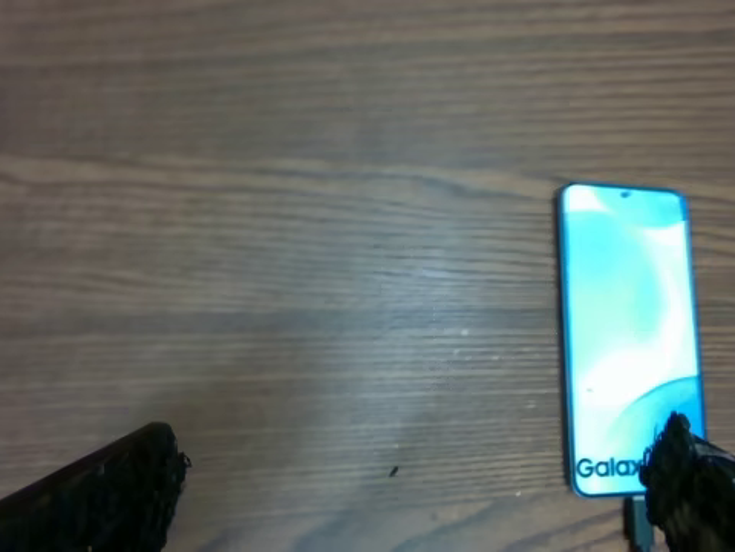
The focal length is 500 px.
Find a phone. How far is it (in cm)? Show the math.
Location: (625, 232)
Edge pixels: (624, 187), (638, 493)
Span in the image = sqrt((638 - 624)^2 + (493 - 187)^2) = 306 px
True span ≈ 15.6 cm
Distance from the camera = focal length * true span / span in the image = 500 * 15.6 / 306 = 25.5 cm
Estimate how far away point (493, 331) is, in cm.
24.8
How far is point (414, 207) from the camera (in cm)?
25.0
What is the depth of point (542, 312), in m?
0.255
